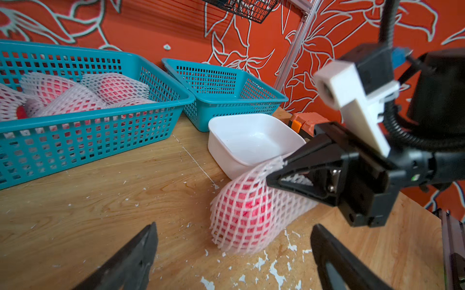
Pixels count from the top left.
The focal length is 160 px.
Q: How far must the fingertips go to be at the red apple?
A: 80 mm
